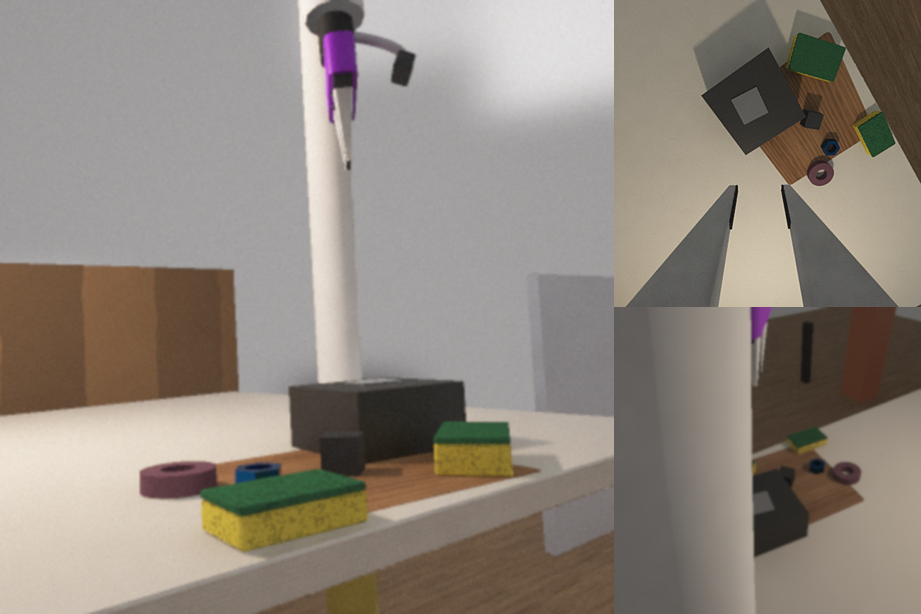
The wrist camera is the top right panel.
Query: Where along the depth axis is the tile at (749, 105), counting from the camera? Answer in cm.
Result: Roughly 36 cm.
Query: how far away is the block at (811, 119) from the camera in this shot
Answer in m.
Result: Its depth is about 0.43 m.
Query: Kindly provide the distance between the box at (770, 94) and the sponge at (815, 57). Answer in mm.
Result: ~122 mm
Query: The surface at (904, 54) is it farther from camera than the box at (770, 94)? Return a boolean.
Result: True
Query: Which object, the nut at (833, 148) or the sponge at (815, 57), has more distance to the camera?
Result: The nut is the farther one.
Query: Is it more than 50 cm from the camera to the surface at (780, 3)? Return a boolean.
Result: False
